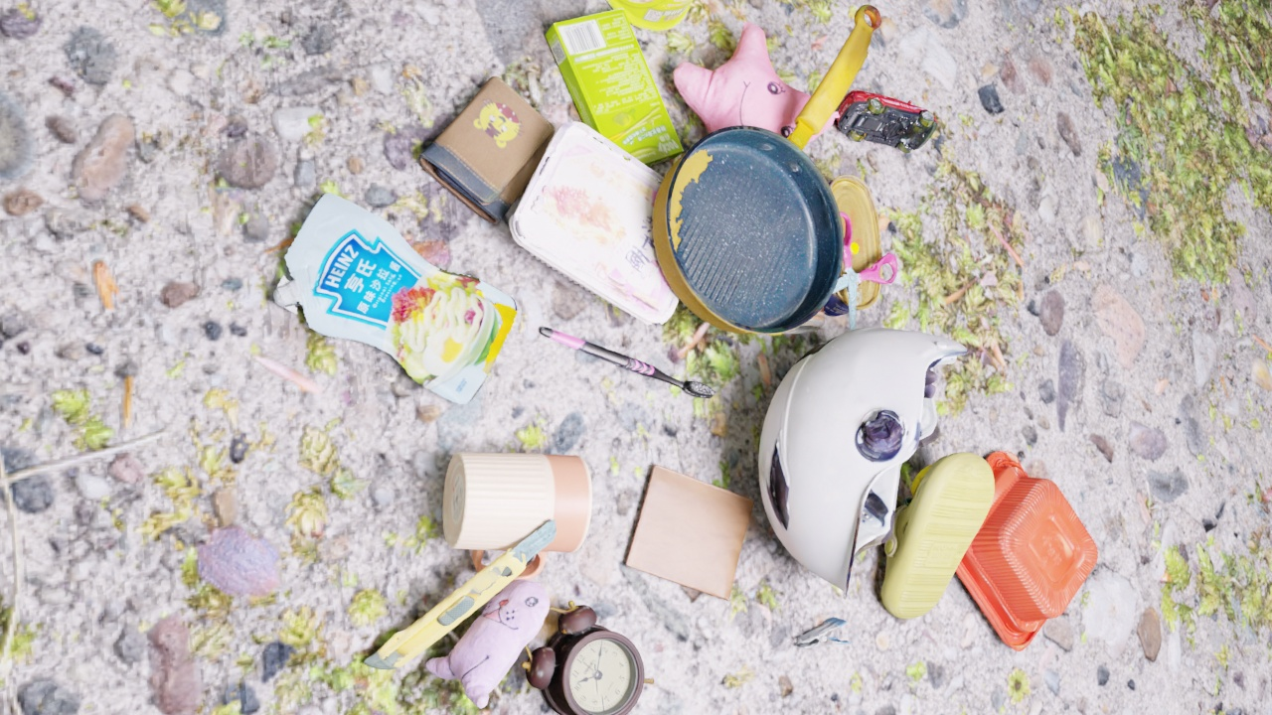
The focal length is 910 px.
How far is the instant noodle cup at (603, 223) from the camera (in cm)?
85.1
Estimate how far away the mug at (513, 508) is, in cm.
76.5
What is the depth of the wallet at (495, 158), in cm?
83.0
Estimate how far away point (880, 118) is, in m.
1.020
